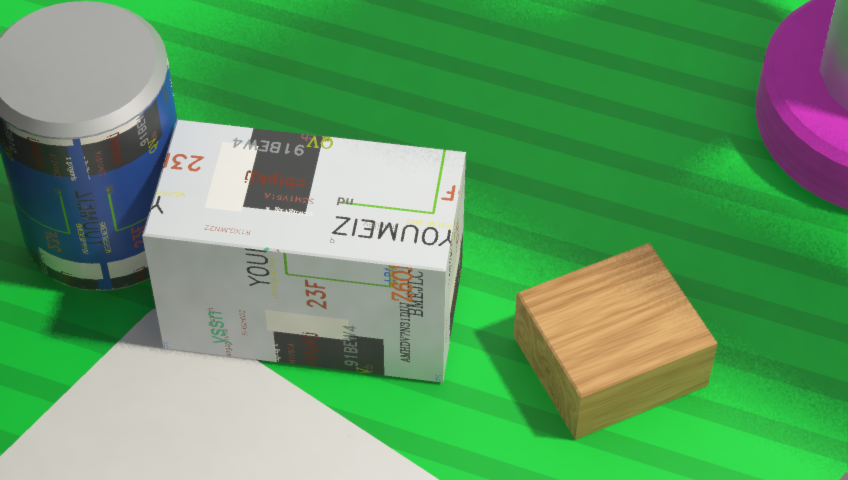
Distance of the spot at (454, 308) relative to the box at (307, 249) in centimetres? No need to be exact. 10 centimetres.
Distance of the can at (85, 138) relative to the block at (613, 340) in centimetres? No need to be exact. 23 centimetres.
Distance of the spot at (402, 328) relative to the spot at (762, 55) in centimetres? No need to be exact. 26 centimetres.
Distance of the spot at (371, 177) relative to the spot at (405, 138) in centimetres? No need to be exact. 12 centimetres.
Distance of the spot at (808, 441) relative to the spot at (366, 133) in centimetres? No need to be exact. 25 centimetres.
How much further from the camera does the spot at (405, 138) appear to be than the box at (307, 249) in centimetres? No need to be exact. 14 centimetres.
